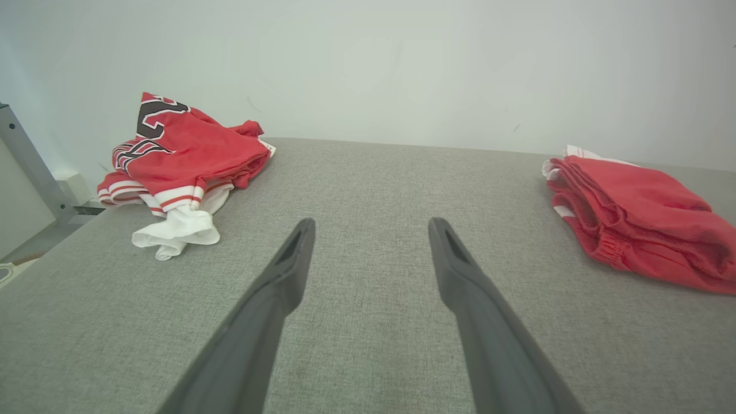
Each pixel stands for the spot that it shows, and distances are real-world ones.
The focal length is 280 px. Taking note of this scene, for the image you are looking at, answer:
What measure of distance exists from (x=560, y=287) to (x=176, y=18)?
776mm

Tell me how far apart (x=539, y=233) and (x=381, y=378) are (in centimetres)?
20.0

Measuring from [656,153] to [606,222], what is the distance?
60.7 centimetres

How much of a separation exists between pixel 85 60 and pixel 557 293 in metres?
0.959

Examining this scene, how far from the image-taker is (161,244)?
0.227m

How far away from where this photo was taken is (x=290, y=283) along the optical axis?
81mm

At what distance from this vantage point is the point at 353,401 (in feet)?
0.520

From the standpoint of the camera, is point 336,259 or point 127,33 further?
point 127,33

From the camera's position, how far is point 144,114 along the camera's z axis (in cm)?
31.6

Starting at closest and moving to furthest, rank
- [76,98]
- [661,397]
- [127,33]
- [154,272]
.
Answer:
1. [661,397]
2. [154,272]
3. [127,33]
4. [76,98]

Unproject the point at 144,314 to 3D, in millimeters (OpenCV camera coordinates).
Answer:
(-165, 71, 196)

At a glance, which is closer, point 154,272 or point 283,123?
point 154,272

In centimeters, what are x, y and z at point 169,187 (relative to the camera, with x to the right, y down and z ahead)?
(-18.3, -2.8, 25.0)

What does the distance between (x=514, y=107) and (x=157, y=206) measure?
2.104 ft

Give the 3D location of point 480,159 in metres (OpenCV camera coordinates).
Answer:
(0.168, -0.088, 0.413)

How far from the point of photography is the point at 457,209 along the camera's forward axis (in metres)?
0.288

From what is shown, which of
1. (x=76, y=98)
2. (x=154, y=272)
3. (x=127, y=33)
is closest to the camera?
(x=154, y=272)

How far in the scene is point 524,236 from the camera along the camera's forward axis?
0.841 ft

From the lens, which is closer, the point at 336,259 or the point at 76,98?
the point at 336,259

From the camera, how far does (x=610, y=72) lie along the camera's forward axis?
0.523 metres

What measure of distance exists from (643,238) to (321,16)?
1.946 ft

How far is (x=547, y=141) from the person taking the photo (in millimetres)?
605

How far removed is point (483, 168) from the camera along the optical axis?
37.7 cm
